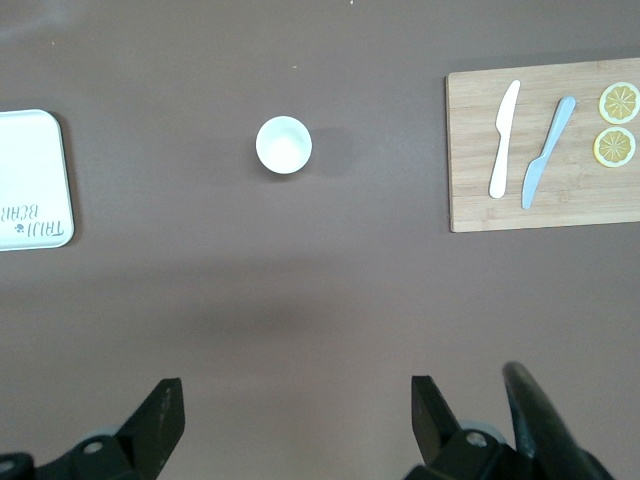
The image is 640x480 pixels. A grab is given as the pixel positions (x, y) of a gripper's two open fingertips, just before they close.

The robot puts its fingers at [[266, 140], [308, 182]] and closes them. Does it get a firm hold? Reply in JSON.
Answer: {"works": false, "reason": "finger_hits_object"}

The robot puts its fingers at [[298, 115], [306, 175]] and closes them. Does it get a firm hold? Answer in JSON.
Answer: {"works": true}

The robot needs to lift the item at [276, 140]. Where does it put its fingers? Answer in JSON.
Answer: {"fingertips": [[266, 170], [308, 125]]}

